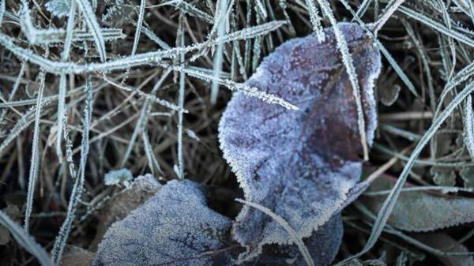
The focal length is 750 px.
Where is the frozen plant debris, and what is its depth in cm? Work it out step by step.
Position in the image: (299, 139)
Edges: (245, 260), (344, 23)
Size in pixels = √((344 − 245)² + (260 − 23)²) = 257 px
True size ≈ 7.5 cm
Depth = focal length × true size / size in pixels = 750 × 7.5 / 257 = 21.9 cm
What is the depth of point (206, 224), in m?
0.210
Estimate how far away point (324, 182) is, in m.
0.220
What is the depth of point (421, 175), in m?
0.235
